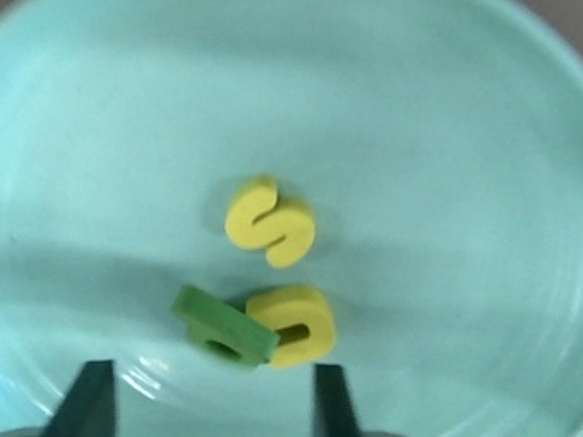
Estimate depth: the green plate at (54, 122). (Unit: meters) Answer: roughly 0.168 m
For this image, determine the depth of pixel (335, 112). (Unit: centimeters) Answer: roughly 17.0 cm
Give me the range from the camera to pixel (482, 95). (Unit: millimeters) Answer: roughly 165 mm
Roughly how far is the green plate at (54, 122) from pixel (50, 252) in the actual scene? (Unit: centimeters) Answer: roughly 4.2 cm
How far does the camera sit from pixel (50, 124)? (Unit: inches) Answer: roughly 6.6 in
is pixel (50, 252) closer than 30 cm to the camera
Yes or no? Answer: yes
